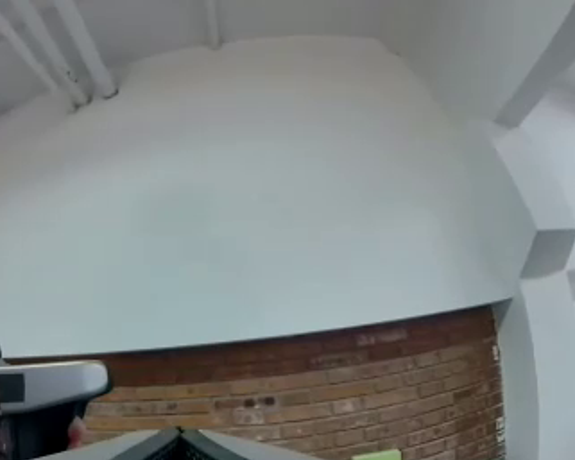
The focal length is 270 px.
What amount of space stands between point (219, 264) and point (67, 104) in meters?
1.265

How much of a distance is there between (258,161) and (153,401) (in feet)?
3.358

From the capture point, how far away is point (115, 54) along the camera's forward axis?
4.389 feet

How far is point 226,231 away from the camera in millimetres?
958

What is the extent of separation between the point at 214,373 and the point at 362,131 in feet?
3.959

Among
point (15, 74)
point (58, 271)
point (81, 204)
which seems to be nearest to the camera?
point (58, 271)

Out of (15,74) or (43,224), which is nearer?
(43,224)

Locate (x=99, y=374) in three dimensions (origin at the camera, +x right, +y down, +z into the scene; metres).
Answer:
(-0.115, 0.091, 0.126)

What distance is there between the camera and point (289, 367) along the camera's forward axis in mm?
924

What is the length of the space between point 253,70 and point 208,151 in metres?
0.627

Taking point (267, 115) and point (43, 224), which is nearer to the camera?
point (43, 224)

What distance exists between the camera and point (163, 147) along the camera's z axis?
109.7 cm

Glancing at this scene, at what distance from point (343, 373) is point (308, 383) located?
135 mm

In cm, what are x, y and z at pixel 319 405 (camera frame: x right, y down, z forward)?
(15.6, 61.1, 88.7)

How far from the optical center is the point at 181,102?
1.245 m

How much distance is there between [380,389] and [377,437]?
182 millimetres

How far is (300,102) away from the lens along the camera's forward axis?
4.390 ft

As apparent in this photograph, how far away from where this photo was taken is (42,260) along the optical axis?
774mm

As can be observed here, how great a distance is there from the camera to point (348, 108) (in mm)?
1374

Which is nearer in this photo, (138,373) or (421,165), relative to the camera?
(138,373)

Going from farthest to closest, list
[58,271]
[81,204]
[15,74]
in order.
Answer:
[15,74] → [81,204] → [58,271]

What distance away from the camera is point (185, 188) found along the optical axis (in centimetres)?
101.4

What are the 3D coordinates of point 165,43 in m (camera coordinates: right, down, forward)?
(-0.613, -1.153, 1.429)
